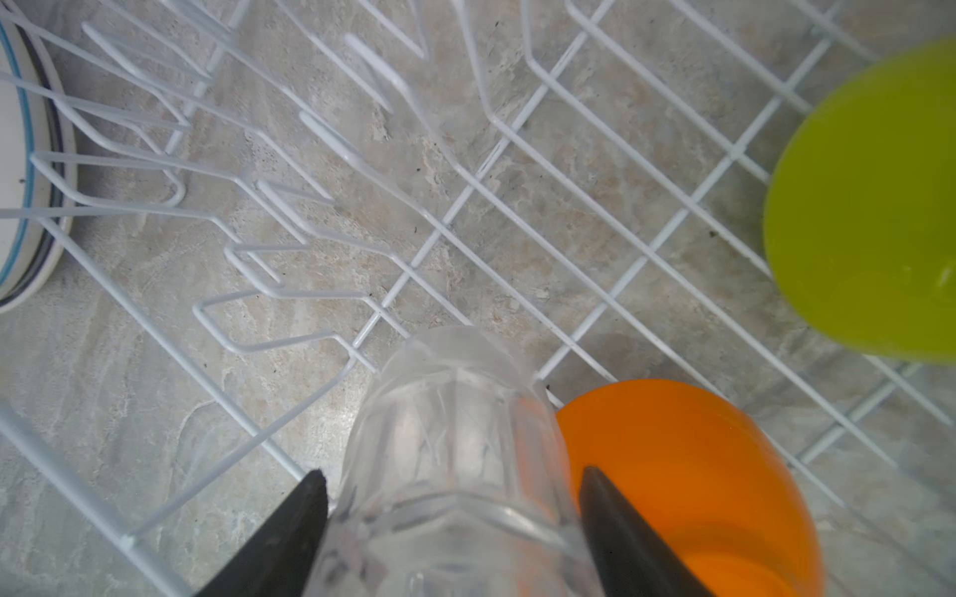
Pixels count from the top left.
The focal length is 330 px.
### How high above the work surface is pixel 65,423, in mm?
Measured up from the work surface, pixel 65,423 is at 0 millimeters.

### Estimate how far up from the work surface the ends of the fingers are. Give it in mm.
To bring its tips level with the work surface, the hand must descend 102 millimeters.

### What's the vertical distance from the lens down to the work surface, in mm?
The lens's height over the work surface is 187 millimeters.

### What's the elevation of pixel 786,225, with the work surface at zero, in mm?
Pixel 786,225 is 36 millimeters above the work surface.

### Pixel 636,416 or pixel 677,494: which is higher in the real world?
The one that's higher is pixel 677,494.

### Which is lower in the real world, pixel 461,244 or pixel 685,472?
Of pixel 461,244 and pixel 685,472, pixel 461,244 is lower.

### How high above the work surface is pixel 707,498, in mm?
Pixel 707,498 is 72 millimeters above the work surface.

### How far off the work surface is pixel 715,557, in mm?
Pixel 715,557 is 82 millimeters above the work surface.

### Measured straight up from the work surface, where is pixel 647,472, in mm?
Pixel 647,472 is 66 millimeters above the work surface.

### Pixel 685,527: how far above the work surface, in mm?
Relative to the work surface, the height of pixel 685,527 is 77 millimeters.

